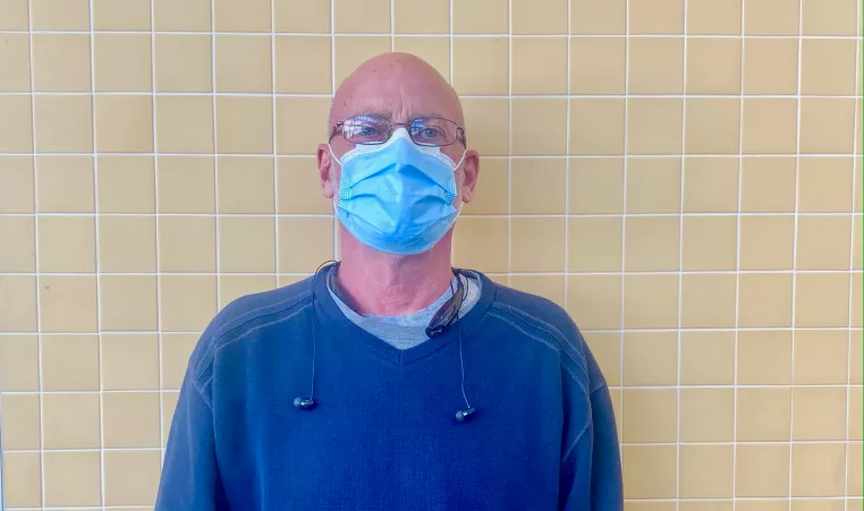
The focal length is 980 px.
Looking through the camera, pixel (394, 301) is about 107 cm away.
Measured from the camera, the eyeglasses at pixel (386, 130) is 104 cm away.
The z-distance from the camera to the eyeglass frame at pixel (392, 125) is 104 cm.
